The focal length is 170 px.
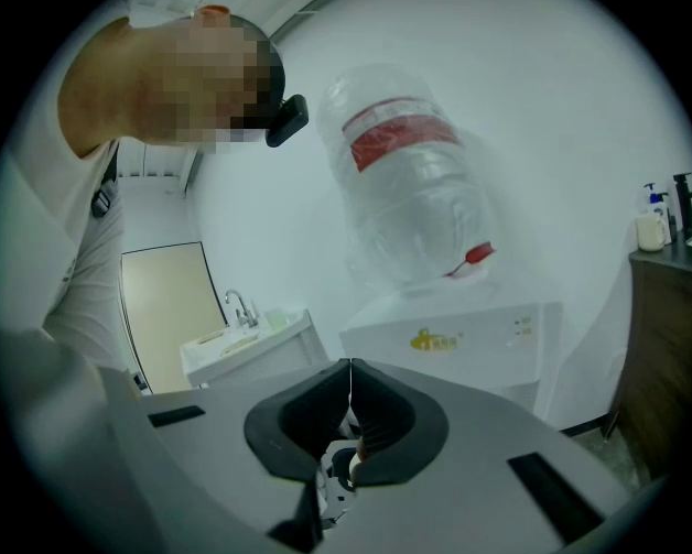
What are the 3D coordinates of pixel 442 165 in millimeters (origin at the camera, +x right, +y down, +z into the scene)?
(127, -147, 177)

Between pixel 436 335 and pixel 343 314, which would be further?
pixel 343 314

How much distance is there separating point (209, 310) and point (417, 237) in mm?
1866

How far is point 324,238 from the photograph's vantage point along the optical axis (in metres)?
0.590

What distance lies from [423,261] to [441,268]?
2.9 cm

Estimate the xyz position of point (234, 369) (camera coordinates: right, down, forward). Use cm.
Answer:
(-35.2, 29.1, 42.9)

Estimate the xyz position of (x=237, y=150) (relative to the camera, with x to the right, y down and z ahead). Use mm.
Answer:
(-750, -871, 863)

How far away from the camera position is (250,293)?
0.992 meters

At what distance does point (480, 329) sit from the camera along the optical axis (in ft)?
0.471

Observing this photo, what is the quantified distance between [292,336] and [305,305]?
14.4 centimetres

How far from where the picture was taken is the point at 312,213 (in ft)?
1.965

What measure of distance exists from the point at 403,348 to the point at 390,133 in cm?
29.4

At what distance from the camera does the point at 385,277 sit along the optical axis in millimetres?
302

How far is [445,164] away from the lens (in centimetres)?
17.7

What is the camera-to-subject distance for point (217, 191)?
1.103 metres

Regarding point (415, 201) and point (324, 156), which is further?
point (324, 156)

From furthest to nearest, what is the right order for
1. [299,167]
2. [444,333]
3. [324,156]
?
[299,167] > [324,156] > [444,333]

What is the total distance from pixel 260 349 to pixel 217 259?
3.945ft

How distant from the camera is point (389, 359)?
0.215 m

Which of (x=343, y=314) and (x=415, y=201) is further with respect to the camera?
(x=343, y=314)

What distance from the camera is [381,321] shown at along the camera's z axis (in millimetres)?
217

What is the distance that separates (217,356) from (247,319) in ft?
1.765

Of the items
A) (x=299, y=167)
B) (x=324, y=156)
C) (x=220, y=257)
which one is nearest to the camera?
(x=324, y=156)
